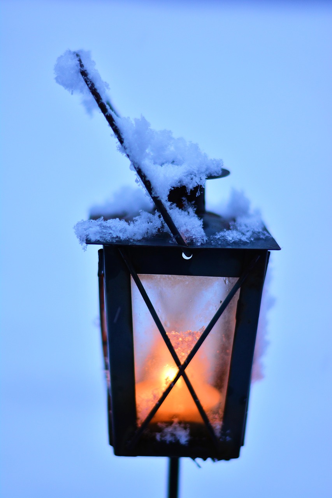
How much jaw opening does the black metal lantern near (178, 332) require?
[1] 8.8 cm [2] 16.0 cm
1
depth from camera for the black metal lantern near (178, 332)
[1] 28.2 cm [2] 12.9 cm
1
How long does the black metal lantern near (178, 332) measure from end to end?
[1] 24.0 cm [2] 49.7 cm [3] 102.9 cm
1
